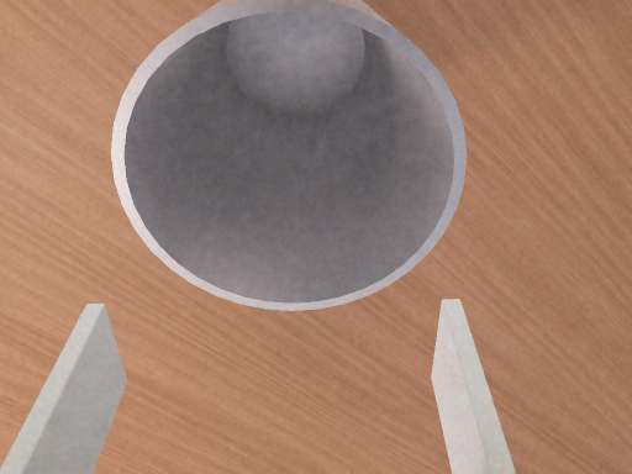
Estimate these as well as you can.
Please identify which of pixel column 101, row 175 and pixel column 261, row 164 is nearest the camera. pixel column 261, row 164
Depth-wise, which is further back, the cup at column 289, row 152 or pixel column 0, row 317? pixel column 0, row 317
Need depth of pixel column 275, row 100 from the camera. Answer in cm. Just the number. 23.3
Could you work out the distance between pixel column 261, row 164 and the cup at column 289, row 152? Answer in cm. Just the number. 1.6
